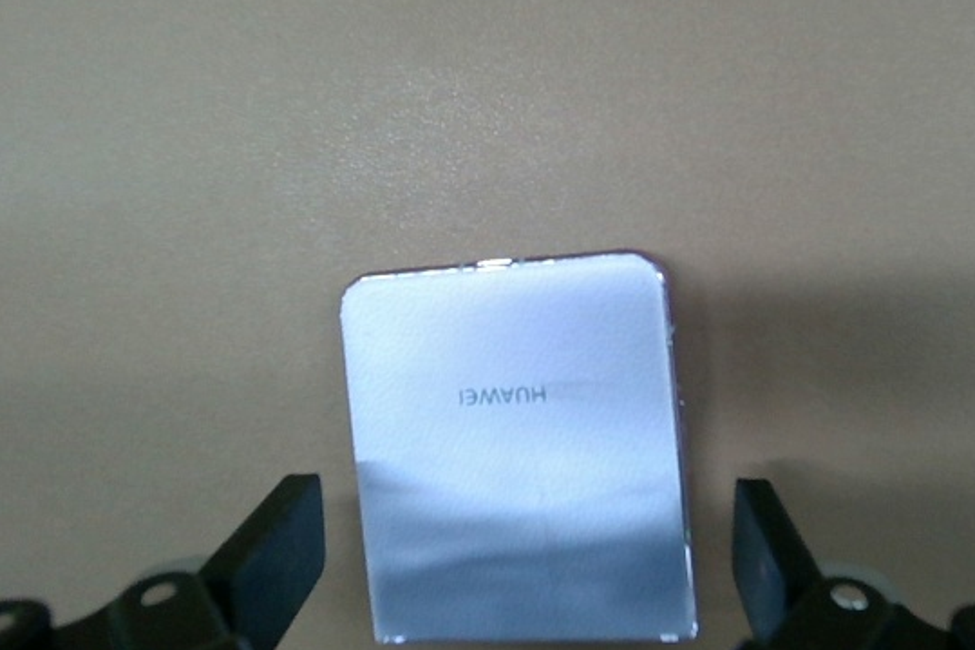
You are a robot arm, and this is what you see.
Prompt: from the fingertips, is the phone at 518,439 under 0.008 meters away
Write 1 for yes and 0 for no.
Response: 0

